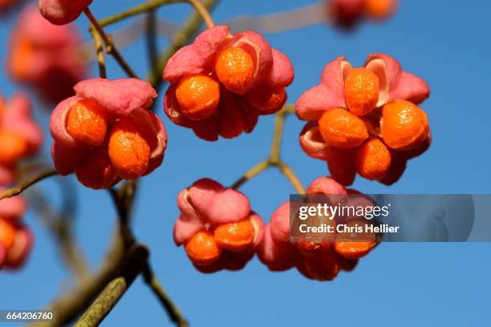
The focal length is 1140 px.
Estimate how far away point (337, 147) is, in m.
0.13
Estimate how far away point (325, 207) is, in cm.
13.4
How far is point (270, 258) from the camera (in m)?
0.14
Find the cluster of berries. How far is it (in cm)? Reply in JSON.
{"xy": [246, 233], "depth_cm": 13.5}
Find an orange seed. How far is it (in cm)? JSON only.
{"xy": [128, 149], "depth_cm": 12.3}
